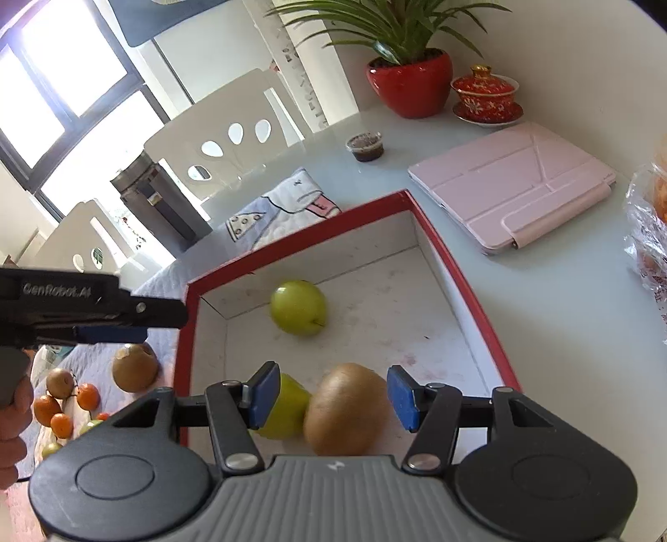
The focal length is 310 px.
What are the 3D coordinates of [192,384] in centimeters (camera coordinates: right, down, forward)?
(-11.5, 7.3, 22.8)

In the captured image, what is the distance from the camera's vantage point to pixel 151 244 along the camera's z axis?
22.55 inches

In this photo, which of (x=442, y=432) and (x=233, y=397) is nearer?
(x=442, y=432)

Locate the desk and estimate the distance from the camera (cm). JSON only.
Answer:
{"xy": [563, 300], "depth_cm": 22.1}

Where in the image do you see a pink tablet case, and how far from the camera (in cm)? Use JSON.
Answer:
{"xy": [521, 188], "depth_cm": 29.2}

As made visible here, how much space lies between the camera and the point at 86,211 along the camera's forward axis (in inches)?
21.74

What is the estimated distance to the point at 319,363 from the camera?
25.2cm

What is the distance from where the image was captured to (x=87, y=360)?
392 millimetres

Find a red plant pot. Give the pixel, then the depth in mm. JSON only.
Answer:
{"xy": [411, 84], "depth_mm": 412}

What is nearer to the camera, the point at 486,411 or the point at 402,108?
the point at 486,411

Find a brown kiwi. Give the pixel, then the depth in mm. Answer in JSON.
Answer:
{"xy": [348, 409], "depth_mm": 175}

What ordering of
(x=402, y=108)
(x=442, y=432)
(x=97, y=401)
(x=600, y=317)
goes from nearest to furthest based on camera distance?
(x=442, y=432), (x=600, y=317), (x=97, y=401), (x=402, y=108)

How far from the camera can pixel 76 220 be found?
548 mm

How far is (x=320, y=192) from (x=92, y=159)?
185.0 centimetres

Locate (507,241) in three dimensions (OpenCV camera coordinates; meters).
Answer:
(0.167, -0.052, 0.264)

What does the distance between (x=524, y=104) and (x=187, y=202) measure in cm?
56.2

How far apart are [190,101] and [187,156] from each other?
0.474 m

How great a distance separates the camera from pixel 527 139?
337 millimetres

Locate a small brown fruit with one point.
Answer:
(59, 382)

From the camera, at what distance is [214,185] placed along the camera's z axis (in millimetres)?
647

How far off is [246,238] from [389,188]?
0.197 meters

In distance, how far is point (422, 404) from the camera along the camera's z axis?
92 mm

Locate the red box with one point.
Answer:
[459,267]
